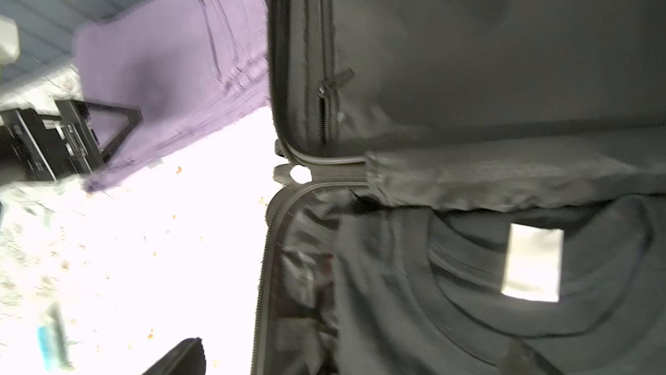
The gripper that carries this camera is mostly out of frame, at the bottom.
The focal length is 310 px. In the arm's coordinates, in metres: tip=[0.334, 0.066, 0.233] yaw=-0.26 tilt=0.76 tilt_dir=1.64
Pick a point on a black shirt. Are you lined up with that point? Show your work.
Black shirt: pixel (498, 293)
Spot straight below the gripper: (407, 302)
Gap right in the picture ≈ 0.062 m
Gap up in the picture ≈ 0.006 m
Picture right, in the arm's axes = (cos(yaw), sin(yaw)) = (cos(-0.26), sin(-0.26)) = (0.966, -0.257)
Picture up, in the arm's axes = (-sin(yaw), cos(yaw)) = (0.257, 0.966)
Move = gap right × picture right + gap up × picture up = 0.062 × (0.966, -0.257) + 0.006 × (0.257, 0.966) = (0.061, -0.010) m
New position = tip + move = (0.334, 0.066) + (0.061, -0.010) = (0.395, 0.056) m
Length of the move = √(0.061² + (-0.010)²) = 0.062 m
Lined up (within 0.02 m)? 0.062 ≥ 0.02, so no
